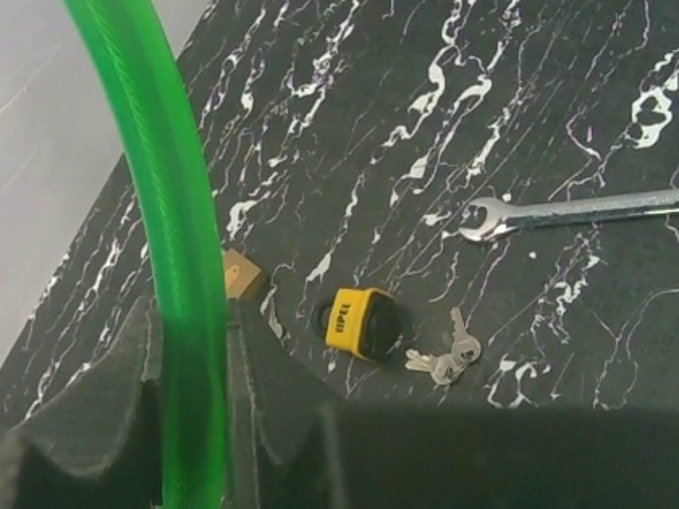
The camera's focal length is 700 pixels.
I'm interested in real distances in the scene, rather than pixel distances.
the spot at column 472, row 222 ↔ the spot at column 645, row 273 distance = 11.6 centimeters
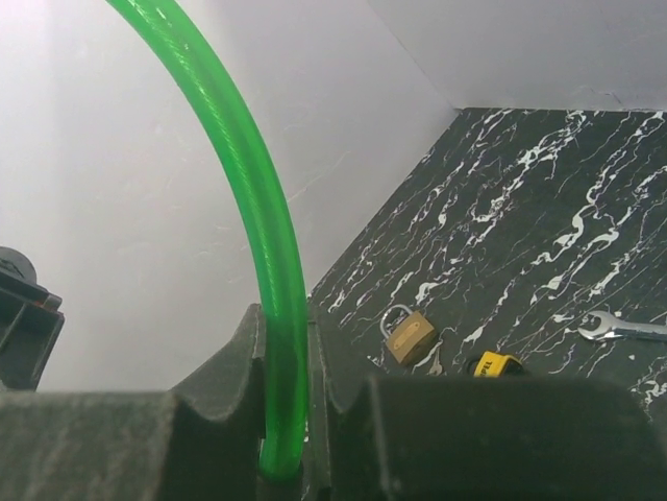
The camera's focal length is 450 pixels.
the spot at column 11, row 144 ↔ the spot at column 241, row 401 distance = 82.3 centimeters
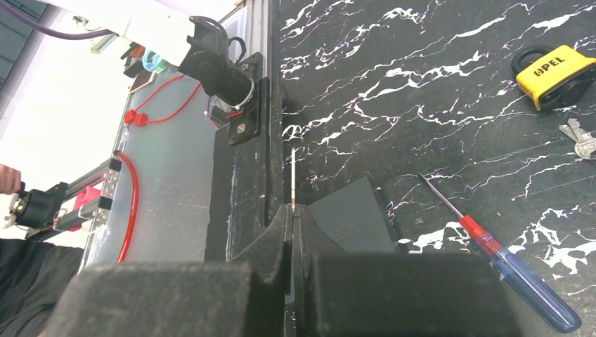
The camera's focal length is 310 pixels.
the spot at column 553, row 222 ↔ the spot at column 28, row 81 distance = 260.8 centimeters
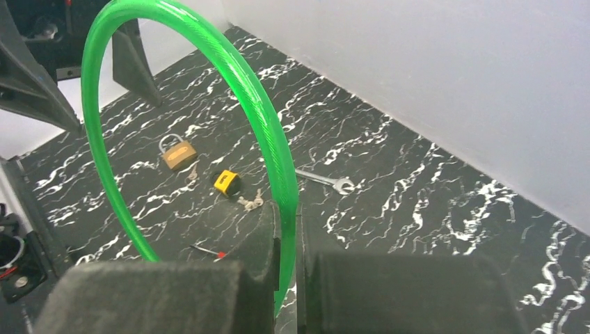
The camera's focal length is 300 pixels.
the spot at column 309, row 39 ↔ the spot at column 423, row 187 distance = 45.4 centimeters
